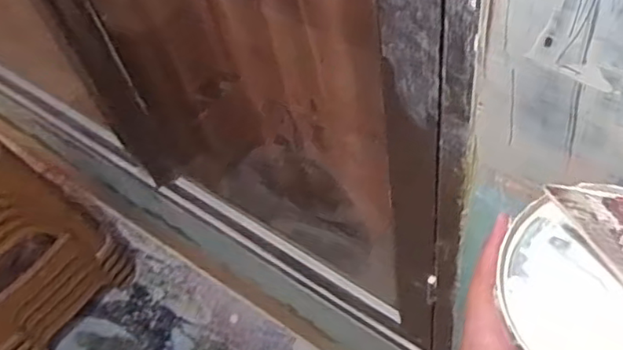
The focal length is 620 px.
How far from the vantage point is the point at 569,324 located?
39.0cm

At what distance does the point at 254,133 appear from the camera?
6.040 feet

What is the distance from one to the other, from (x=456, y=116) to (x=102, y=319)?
1.320 metres

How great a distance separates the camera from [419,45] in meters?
0.547

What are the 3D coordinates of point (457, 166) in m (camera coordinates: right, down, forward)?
(0.154, -0.009, 0.629)

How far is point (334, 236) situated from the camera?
1764mm

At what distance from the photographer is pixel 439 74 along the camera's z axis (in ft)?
1.827

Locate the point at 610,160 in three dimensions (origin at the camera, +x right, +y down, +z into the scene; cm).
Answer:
(24.5, -1.1, 47.3)

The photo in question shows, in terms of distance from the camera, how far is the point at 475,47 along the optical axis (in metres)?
0.490

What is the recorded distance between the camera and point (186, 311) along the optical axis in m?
1.676

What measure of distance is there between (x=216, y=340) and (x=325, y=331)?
300mm

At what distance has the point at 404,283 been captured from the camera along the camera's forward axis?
3.206 feet

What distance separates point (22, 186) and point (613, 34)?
127.1cm

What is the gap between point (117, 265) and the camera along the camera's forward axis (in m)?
1.727

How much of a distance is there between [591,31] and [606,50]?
0.061ft

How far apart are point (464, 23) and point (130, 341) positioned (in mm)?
1397

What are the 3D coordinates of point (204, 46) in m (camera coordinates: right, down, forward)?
(-0.243, -0.310, 1.530)
